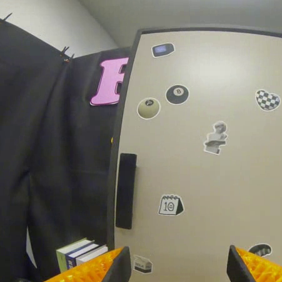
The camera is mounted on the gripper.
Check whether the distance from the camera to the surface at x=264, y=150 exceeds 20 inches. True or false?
False.

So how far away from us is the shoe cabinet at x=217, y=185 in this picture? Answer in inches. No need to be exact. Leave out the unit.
12

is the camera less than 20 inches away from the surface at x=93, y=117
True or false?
False.

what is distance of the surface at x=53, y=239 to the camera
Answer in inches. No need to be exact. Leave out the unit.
34

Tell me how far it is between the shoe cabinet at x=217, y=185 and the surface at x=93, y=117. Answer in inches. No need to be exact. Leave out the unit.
32

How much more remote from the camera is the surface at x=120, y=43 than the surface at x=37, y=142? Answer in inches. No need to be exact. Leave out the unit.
82

